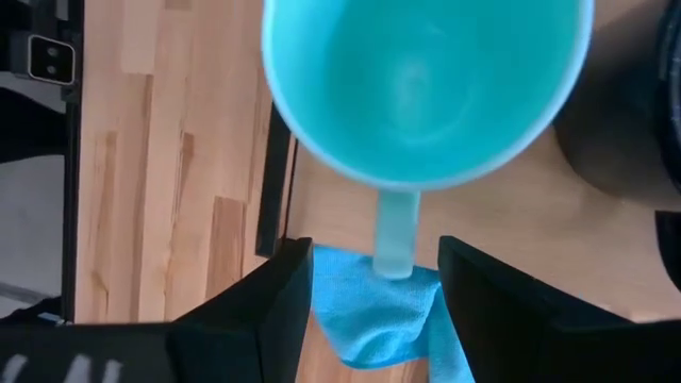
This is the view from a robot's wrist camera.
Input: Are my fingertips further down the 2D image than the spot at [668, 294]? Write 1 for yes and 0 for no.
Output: 0
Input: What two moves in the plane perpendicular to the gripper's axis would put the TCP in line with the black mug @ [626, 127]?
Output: right 3.2 in and up 1.4 in
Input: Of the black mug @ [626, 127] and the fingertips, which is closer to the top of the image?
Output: the black mug @ [626, 127]
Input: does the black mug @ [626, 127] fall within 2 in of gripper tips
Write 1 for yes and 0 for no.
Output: 0
